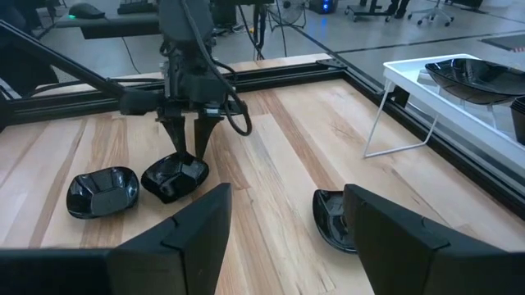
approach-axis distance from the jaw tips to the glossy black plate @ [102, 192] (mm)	215
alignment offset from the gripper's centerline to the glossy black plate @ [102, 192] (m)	left: 0.22 / down: 0.12
